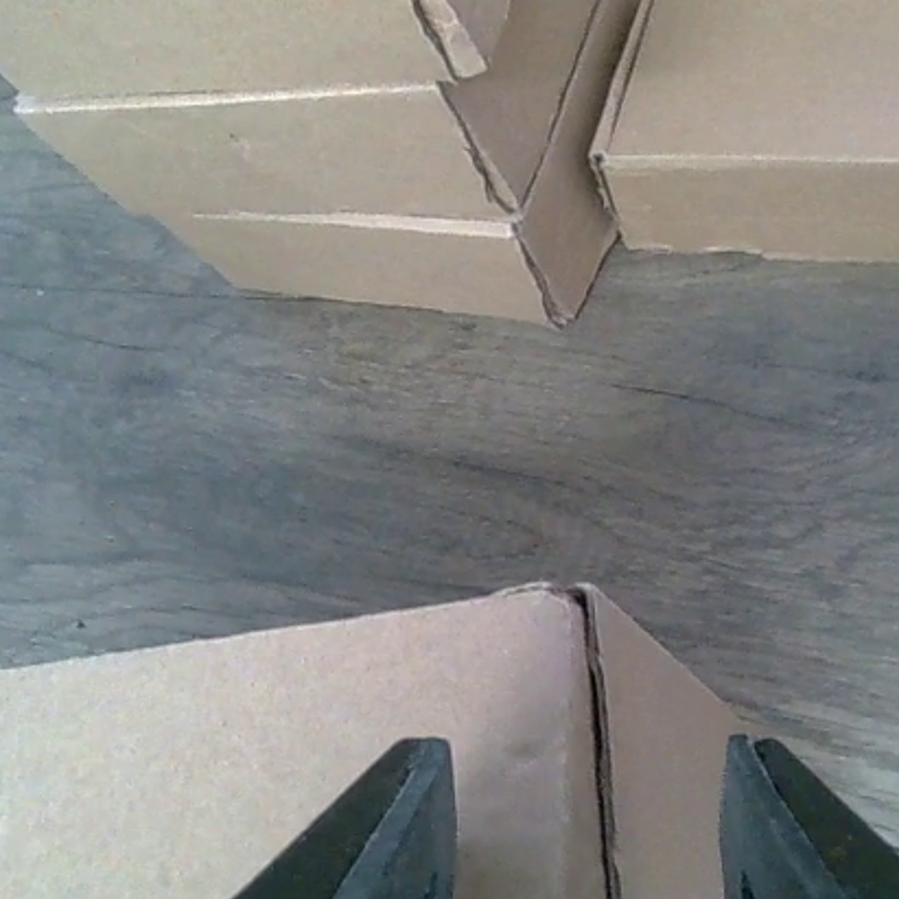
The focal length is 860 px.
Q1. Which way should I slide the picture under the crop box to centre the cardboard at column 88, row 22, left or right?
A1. right

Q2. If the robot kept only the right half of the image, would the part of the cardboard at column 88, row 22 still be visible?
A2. no

